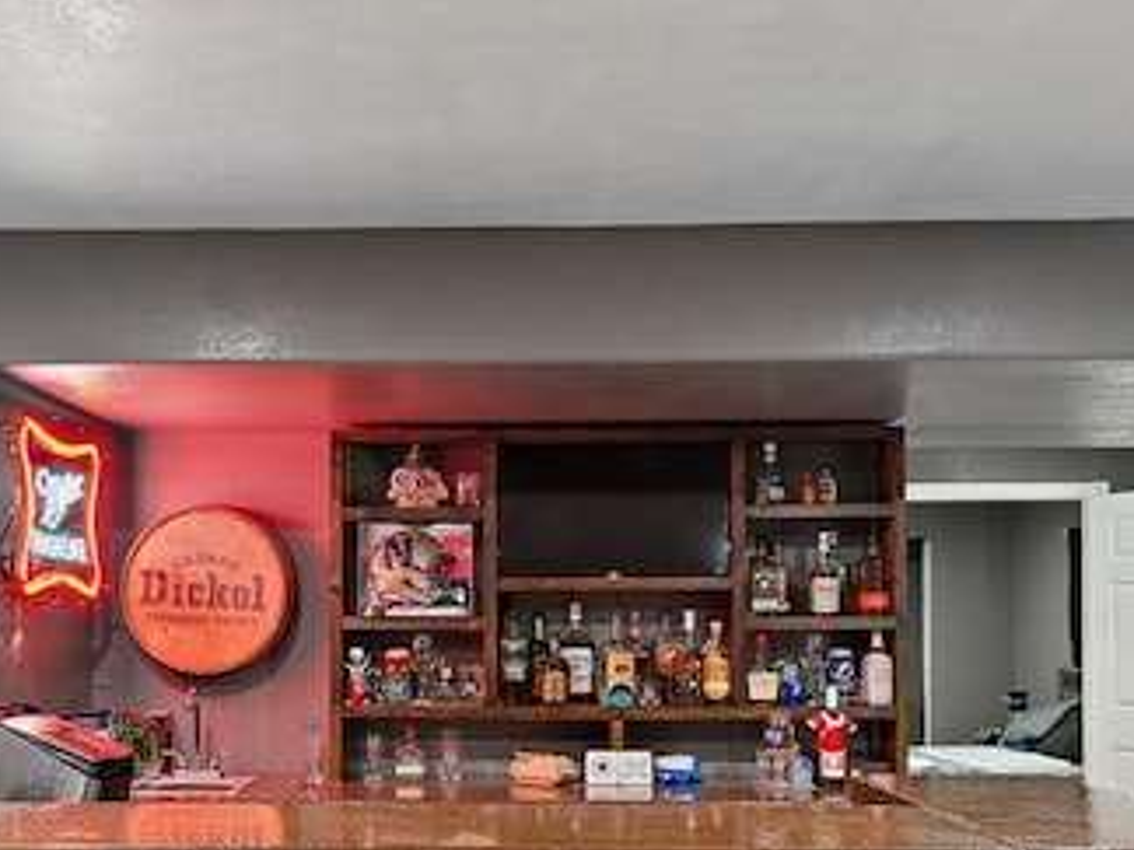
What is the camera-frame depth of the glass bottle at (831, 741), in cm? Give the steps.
Opposite edges: (836, 689), (825, 784)
True size parallel to the image plane ≈ 27.7 cm
Size in pixels = sqrt((836 - 825)^2 + (784 - 689)^2) = 96 px
Focal length ≈ 1420 px
Depth = focal length * true size / size in pixels = 1420 * 27.7 / 96 = 409.7 cm
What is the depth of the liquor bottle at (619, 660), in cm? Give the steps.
Opposite edges: (618, 611), (621, 710)
True size parallel to the image plane ≈ 30.4 cm
Size in pixels = sqrt((621 - 618)^2 + (710 - 611)^2) = 99 px
Depth = focal length * true size / size in pixels = 1420 * 30.4 / 99 = 436.0 cm
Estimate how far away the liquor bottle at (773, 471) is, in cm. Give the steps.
Opposite edges: (771, 438), (771, 505)
True size parallel to the image plane ≈ 20.8 cm
Size in pixels = 505 - 438 = 67 px
Depth = focal length * true size / size in pixels = 1420 * 20.8 / 67 = 440.8 cm
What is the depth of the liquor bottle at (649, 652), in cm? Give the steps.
Opposite edges: (648, 610), (646, 708)
True size parallel to the image plane ≈ 30.9 cm
Size in pixels = sqrt((648 - 646)^2 + (708 - 610)^2) = 98 px
Depth = focal length * true size / size in pixels = 1420 * 30.9 / 98 = 447.7 cm
